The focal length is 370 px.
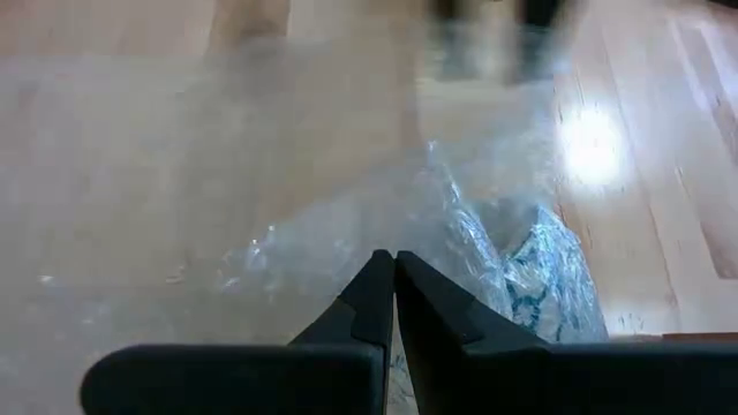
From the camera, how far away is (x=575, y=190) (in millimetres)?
247

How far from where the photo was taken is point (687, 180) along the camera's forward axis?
0.911ft

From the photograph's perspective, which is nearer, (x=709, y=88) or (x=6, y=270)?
(x=6, y=270)

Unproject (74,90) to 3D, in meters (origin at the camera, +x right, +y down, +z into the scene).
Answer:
(-0.143, -0.058, 0.180)

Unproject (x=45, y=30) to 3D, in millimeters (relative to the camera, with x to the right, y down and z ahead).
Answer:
(-165, -91, 188)

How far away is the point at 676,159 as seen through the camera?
28.2 cm

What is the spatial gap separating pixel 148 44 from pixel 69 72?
0.130ft

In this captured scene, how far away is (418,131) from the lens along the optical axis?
0.752 feet

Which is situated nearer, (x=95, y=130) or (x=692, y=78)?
(x=95, y=130)

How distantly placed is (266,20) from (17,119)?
0.449 feet

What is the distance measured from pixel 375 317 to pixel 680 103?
0.368 m

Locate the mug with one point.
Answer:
(554, 271)

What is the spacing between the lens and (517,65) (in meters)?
0.271

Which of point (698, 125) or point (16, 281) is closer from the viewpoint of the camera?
point (16, 281)

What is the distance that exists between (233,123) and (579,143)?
229 millimetres

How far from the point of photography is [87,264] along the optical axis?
155 mm

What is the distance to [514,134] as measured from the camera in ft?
0.816

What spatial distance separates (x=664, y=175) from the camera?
0.273m
